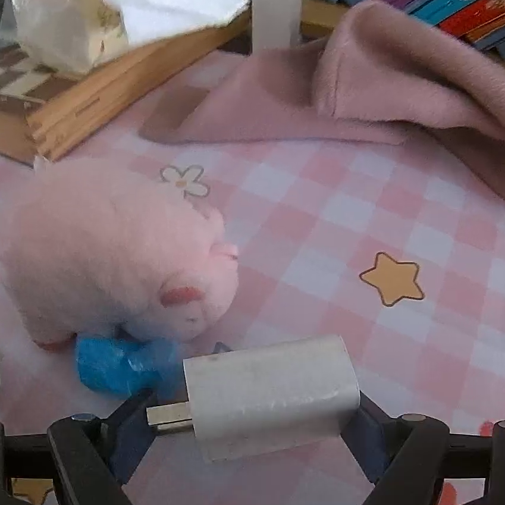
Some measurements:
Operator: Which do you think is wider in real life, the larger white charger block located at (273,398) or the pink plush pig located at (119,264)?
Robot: the pink plush pig
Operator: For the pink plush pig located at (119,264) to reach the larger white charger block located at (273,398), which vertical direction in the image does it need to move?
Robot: down
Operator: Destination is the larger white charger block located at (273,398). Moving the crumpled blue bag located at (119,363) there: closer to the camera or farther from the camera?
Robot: closer
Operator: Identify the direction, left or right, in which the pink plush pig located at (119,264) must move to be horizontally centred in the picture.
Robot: right
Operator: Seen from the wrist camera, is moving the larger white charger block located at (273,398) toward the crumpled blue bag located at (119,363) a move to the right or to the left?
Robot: left
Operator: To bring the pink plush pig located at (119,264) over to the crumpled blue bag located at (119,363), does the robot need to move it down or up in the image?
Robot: down
